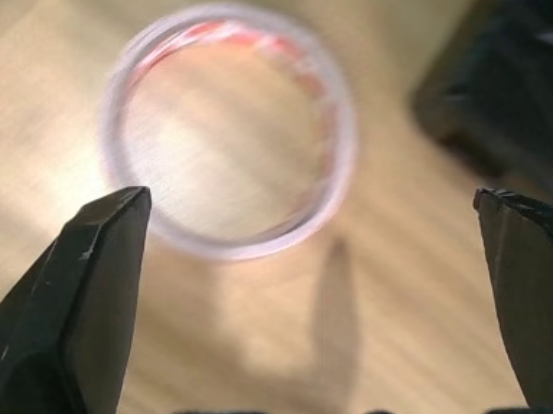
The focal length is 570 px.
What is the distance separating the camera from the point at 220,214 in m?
0.198

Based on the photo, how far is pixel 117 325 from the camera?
0.101m

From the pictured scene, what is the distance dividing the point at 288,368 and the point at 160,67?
114 mm

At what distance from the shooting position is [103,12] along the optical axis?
192 mm

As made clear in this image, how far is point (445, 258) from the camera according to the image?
21.9cm

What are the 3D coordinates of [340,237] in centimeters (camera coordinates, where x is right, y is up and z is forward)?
(2.3, -1.1, 20.9)

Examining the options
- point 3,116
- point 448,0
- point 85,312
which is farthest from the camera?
point 448,0

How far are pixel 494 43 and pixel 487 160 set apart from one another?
1.63 inches

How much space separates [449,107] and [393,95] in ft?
0.101

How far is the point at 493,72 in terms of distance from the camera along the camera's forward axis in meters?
0.195

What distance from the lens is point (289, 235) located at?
20.2cm

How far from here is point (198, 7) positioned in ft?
0.651

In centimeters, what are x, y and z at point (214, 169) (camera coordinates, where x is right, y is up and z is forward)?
(-2.2, 1.3, 19.9)

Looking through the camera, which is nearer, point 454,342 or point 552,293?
point 552,293

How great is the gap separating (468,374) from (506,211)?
12.4cm

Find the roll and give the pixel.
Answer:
(230, 131)

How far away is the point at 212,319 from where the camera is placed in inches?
7.65

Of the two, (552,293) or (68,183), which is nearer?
(552,293)
